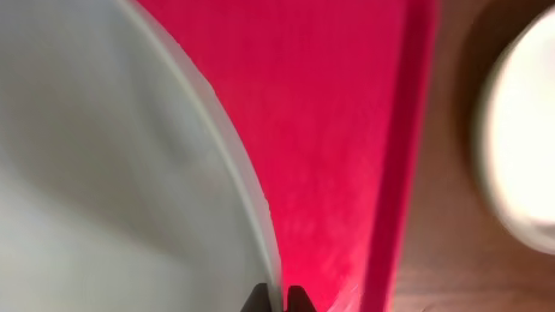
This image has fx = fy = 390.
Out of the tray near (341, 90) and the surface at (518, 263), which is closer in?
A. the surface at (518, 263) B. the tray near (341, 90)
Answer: B
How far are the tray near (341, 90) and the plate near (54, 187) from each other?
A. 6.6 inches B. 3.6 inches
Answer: A
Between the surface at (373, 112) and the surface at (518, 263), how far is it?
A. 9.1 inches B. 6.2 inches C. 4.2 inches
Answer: B
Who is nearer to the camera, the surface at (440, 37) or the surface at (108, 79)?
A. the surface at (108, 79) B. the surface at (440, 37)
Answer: A
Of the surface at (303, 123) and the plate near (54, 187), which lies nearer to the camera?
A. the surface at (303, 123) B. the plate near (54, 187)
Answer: B
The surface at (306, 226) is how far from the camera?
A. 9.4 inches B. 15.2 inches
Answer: A
